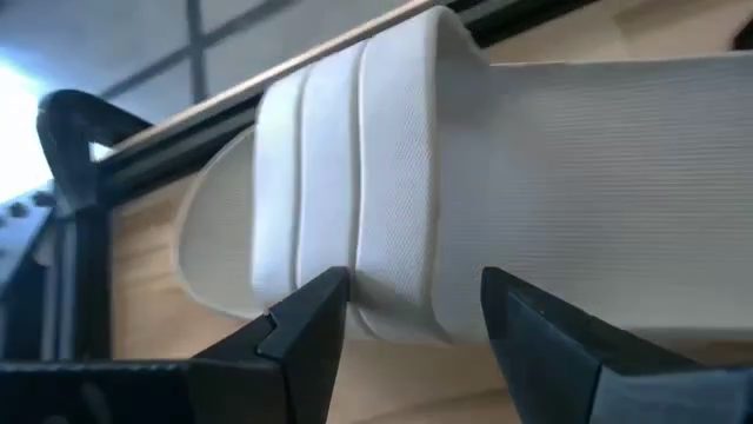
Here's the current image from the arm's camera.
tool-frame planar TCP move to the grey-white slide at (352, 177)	Left: 1.9 cm, up: 2.6 cm.
